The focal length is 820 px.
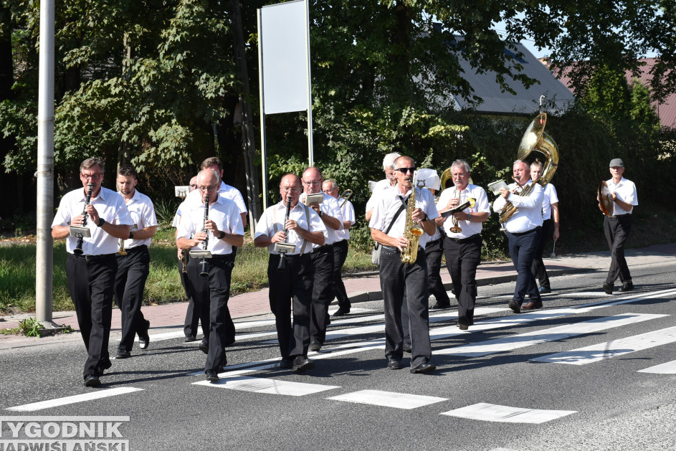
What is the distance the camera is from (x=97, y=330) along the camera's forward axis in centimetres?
710

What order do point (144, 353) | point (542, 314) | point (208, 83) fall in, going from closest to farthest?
point (144, 353) < point (542, 314) < point (208, 83)

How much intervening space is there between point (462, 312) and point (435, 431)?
420 centimetres

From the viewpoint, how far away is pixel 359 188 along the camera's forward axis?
19.3 meters

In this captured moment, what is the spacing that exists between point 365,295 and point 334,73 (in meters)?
8.04

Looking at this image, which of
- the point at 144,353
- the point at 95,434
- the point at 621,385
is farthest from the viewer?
the point at 144,353

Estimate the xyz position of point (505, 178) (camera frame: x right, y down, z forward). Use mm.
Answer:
(3904, -1101, 18938)

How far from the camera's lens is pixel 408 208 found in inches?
290

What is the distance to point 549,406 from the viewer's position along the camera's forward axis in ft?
19.7

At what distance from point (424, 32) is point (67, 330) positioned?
1259cm

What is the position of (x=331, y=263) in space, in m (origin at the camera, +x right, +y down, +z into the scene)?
(-0.06, 0.38, 8.09)

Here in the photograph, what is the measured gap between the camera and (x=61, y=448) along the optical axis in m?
5.29

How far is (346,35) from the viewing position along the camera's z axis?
62.0 ft

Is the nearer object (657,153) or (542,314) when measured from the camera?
(542,314)

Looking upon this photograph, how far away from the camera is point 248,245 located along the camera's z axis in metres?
18.9

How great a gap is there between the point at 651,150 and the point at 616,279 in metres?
12.4

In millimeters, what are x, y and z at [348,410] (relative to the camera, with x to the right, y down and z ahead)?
(74, 1367, 6037)

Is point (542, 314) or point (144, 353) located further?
point (542, 314)

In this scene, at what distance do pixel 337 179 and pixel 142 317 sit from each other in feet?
35.9

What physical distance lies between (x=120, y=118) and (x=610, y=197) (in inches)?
557

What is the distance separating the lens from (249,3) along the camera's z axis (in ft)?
75.3

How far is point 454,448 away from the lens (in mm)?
5053

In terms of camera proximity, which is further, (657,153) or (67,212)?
(657,153)
